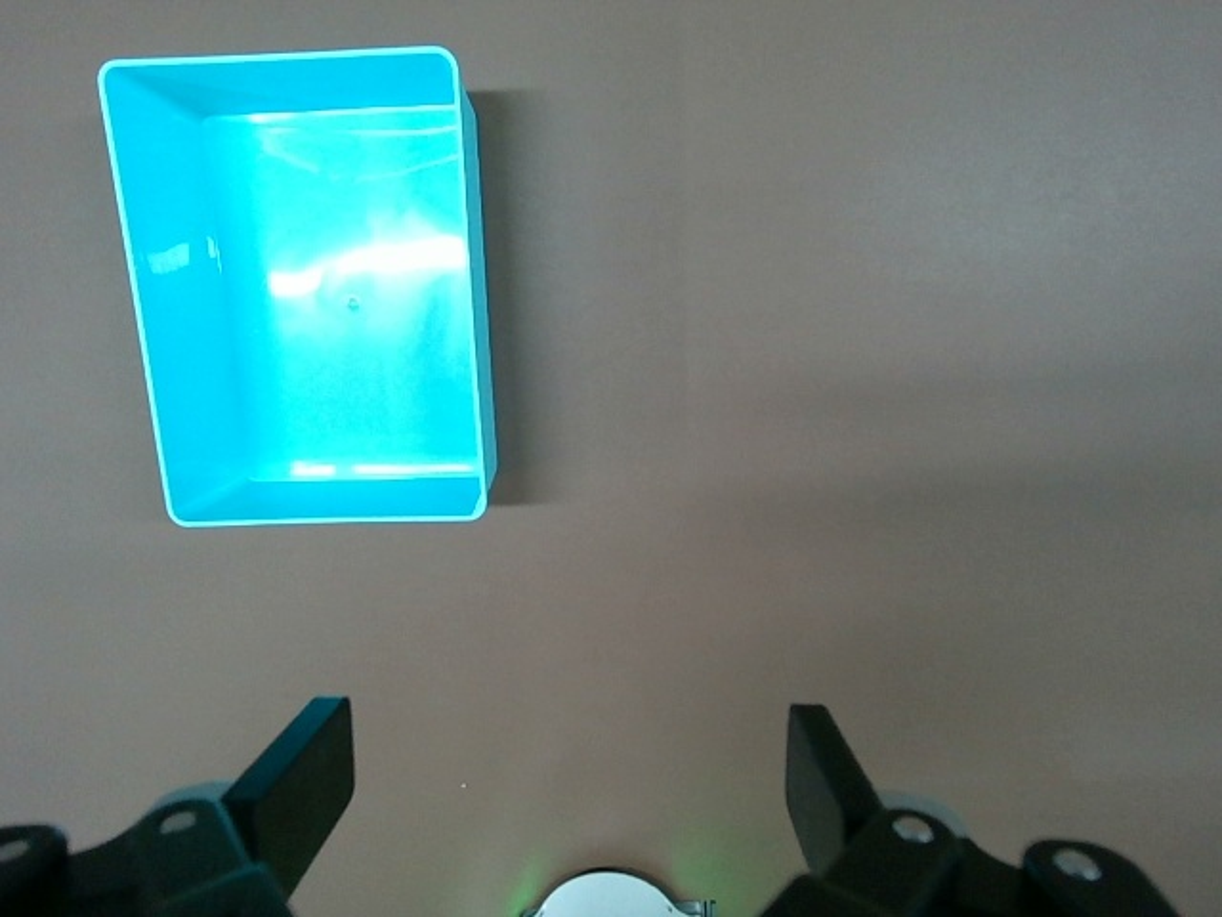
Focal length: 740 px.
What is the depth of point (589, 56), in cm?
57.1
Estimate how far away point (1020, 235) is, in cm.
59.3
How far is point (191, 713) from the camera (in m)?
0.69
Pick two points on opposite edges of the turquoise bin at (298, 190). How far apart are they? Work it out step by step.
Actual size ≈ 32.4 cm
Edges: (284, 54), (313, 521)
Size in pixels = √((313 − 284)² + (521 − 54)²) = 468 px
